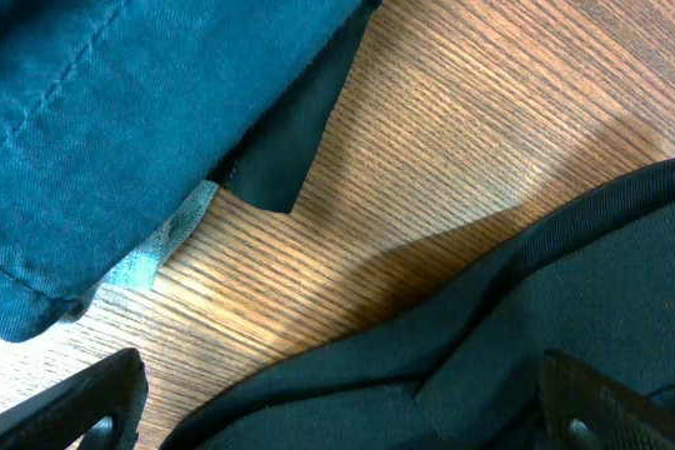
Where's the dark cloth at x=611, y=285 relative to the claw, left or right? Right.
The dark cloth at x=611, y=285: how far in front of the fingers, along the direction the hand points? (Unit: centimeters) 3.9 cm.
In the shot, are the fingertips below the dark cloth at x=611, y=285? Yes.
